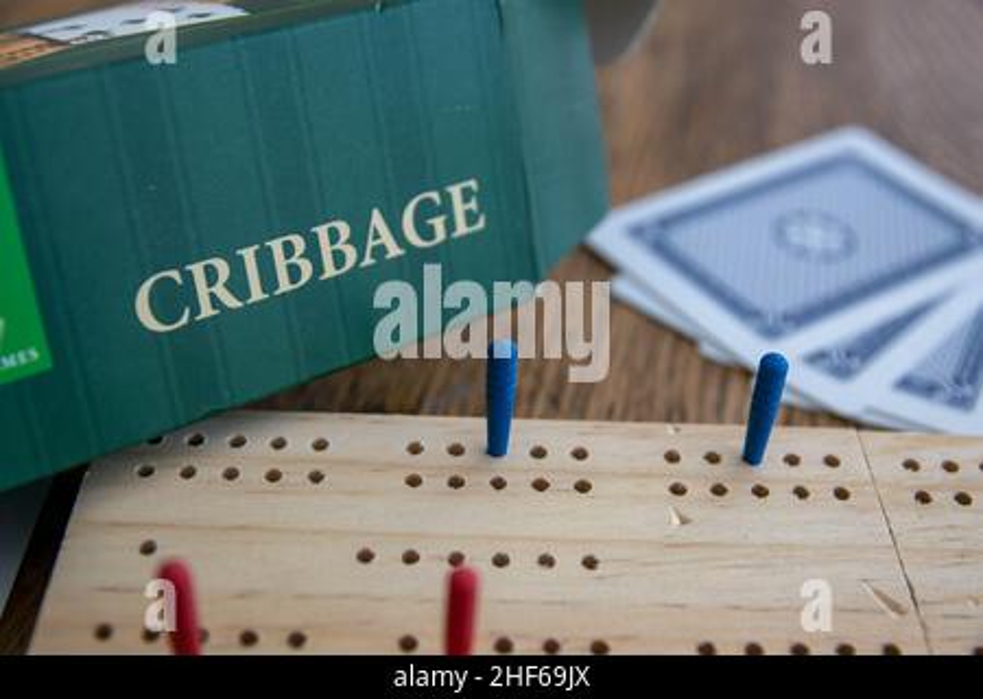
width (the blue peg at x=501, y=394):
5mm
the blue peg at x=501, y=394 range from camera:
339mm
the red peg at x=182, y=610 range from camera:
299mm
